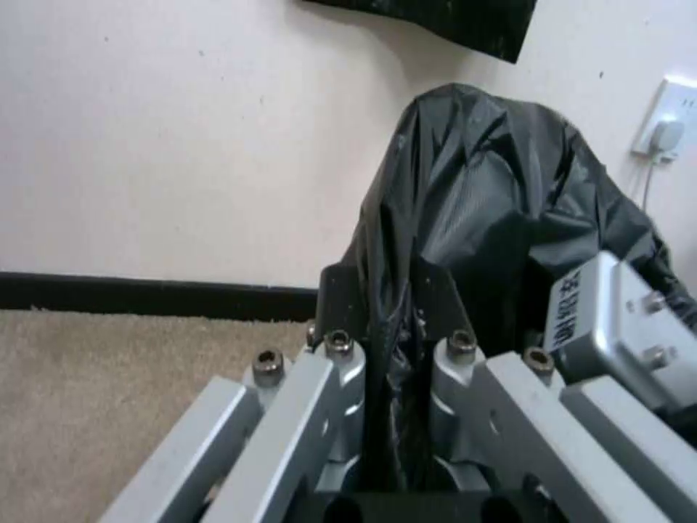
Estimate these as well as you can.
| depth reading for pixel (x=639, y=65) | 50.3 centimeters |
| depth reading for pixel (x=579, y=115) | 52.7 centimeters |
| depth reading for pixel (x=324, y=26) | 44.4 centimeters |
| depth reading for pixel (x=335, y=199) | 55.5 centimeters |
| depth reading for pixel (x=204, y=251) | 57.1 centimeters |
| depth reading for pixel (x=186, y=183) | 51.7 centimeters |
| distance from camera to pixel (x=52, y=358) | 52.2 centimeters |
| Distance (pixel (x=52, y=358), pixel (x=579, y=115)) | 83.1 centimeters |
